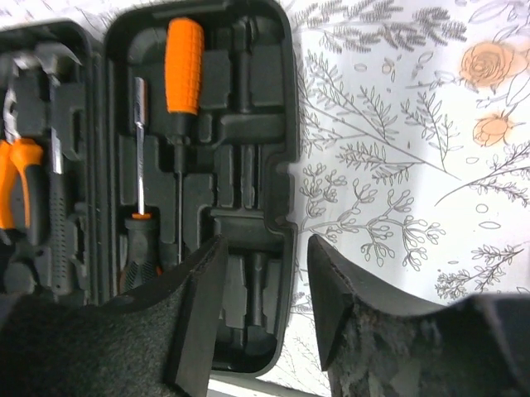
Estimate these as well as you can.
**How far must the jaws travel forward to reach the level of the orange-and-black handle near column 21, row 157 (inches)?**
About 4.8 in along the axis.

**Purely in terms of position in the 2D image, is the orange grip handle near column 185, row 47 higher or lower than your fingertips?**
The orange grip handle near column 185, row 47 is higher in the 2D image.

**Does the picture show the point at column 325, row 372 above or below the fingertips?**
The point at column 325, row 372 appears below the fingertips in the picture.

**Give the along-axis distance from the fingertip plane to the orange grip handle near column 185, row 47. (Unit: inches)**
Close to 5.4 in.

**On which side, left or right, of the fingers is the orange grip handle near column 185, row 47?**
For the orange grip handle near column 185, row 47, it's left.

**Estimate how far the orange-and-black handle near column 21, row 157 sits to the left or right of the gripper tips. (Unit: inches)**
Roughly 8.3 in left.

